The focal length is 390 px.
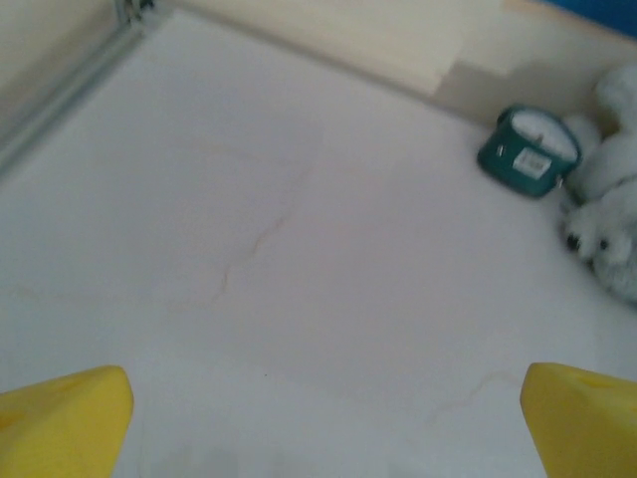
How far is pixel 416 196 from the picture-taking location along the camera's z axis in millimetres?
385

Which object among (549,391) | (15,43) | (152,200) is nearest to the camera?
(549,391)

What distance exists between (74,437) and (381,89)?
45.8cm

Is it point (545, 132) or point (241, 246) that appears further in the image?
point (545, 132)

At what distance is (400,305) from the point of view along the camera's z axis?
1.047 ft

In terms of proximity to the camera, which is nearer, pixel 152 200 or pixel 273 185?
pixel 152 200

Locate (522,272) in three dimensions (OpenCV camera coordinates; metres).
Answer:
(0.192, 0.032, 0.367)

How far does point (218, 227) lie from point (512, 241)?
280 millimetres

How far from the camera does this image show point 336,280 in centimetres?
31.8

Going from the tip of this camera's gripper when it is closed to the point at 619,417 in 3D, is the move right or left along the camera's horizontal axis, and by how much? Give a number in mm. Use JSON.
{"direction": "right", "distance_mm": 49}

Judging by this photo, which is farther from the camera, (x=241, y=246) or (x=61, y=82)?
(x=61, y=82)

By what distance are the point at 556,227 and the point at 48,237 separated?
0.465 metres

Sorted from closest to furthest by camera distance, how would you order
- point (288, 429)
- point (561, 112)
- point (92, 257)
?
point (288, 429) < point (92, 257) < point (561, 112)

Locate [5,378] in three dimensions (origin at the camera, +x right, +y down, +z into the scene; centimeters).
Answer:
(-18.8, 8.4, 23.3)

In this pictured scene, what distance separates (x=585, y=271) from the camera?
15.23 inches

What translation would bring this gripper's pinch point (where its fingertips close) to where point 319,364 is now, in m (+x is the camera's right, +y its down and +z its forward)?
(-0.001, 0.056, 0.186)

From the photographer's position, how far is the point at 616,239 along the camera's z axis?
1.118ft

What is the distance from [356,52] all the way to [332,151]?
15.8 centimetres

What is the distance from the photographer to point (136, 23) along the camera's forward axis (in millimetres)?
430

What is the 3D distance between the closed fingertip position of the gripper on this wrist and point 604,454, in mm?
55

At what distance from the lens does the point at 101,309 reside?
0.265 meters

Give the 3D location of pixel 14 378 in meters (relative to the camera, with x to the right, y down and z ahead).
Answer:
(-0.184, 0.085, 0.234)

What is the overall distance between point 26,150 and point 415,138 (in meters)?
0.364

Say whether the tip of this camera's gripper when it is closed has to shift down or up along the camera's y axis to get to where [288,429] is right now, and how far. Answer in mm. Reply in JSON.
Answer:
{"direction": "down", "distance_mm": 90}

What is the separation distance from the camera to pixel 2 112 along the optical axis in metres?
0.329

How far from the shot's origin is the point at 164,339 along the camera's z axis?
0.265m

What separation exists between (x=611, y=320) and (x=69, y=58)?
1.902ft
